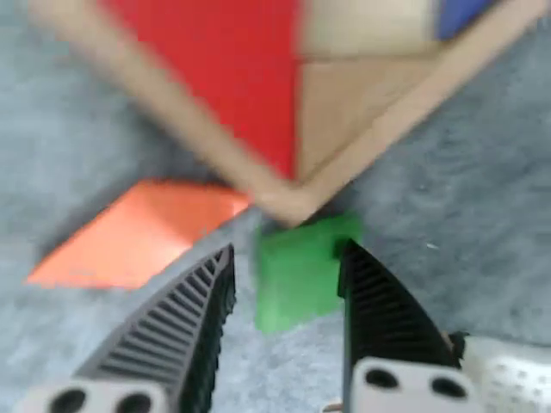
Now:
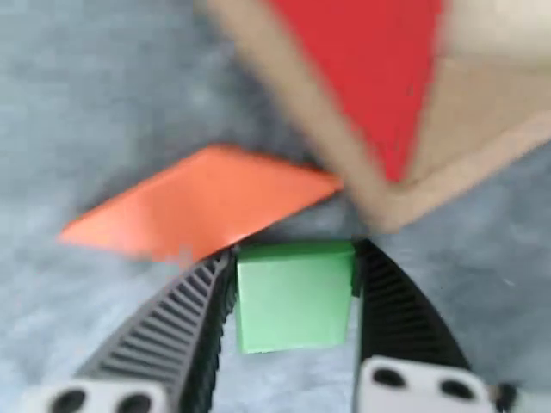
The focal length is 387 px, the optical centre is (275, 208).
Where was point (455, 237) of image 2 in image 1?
[369, 215]
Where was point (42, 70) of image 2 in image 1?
out of view
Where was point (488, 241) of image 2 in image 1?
[399, 213]
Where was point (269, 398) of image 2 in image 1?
[248, 386]
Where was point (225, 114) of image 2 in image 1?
[134, 150]
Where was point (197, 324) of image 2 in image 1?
on the gripper
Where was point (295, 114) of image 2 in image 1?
[187, 141]
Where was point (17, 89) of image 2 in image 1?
out of view
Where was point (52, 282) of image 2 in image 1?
[31, 318]
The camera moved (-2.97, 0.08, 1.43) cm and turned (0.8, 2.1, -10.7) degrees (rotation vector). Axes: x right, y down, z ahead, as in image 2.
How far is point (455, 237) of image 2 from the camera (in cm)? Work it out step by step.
Match in image 1: (369, 215)
Lens distortion: small
With the camera's turn undone = (369, 215) rotated by (-0.8, -2.1, 10.7) degrees = (351, 236)
Shift in x = 351 − 455 = -104 px
Pixels from centre = 351 − 275 = 76 px
Depth = (focal length × move right − pixels from centre × move ahead) / shift = (387 × (-2.97) − 76 × 1.43) / (-104) = (-1149.39 − 108.68) / (-104) = -1258.07 / (-104) = 12.1 cm
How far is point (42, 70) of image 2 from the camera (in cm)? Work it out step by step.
Match in image 1: out of view, so can't triangulate
Depth ≈ 9.3 cm
